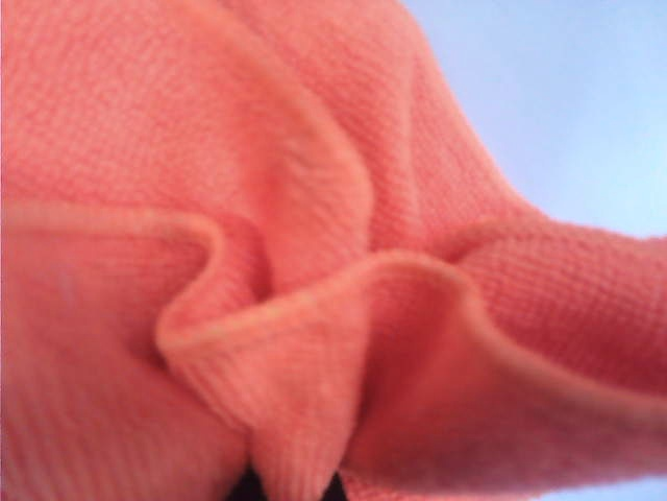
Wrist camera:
Seen from the camera, the spot at 387,232 lies at a depth of 9.8 cm.
The camera sees the spot at 529,138 at a depth of 12.0 cm.
Seen from the camera, the spot at 276,162 lies at a depth of 9.1 cm.
Between the spot at 242,263 and the spot at 529,138, the distance is 7.9 cm.
The spot at 330,454 appears at a camera distance of 8.2 cm.
The range from the camera to the spot at 275,101 is 9.0 cm.
